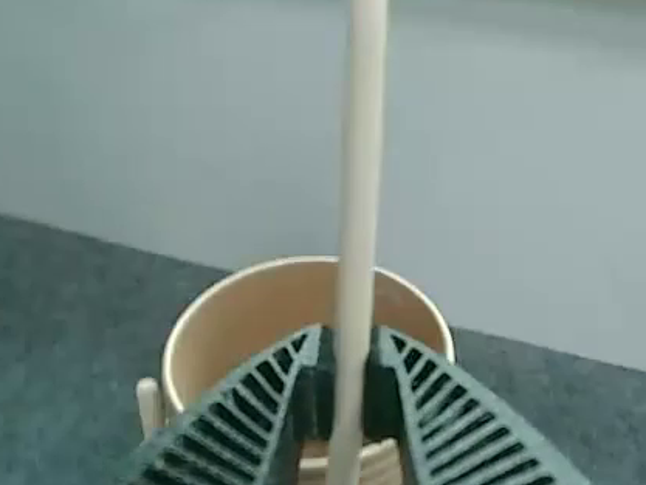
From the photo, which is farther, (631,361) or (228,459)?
(631,361)

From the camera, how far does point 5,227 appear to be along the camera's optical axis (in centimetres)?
58.3

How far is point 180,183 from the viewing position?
0.493 meters

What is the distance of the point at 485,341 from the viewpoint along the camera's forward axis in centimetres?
46.4

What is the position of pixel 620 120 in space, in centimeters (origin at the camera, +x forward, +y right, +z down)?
(35.8, 15.9, -6.5)

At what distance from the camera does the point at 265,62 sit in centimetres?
41.9

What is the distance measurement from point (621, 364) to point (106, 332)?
334mm

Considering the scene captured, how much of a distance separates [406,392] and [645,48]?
0.297m

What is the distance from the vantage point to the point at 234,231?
49.8 cm

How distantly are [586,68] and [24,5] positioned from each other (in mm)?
351

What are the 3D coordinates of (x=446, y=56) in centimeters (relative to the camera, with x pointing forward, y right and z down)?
(37.5, 6.8, -10.2)

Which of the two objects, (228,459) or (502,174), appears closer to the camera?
(228,459)

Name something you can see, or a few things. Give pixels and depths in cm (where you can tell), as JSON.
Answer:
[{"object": "upright wooden chopstick", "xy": [361, 141]}, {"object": "cups", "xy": [278, 329]}, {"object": "pale wall", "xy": [623, 172], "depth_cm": 37.3}]

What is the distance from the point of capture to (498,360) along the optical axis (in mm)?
449

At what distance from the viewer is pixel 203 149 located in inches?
18.54

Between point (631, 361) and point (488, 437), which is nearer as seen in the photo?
point (488, 437)

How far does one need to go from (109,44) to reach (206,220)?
0.432ft

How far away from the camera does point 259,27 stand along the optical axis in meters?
0.408
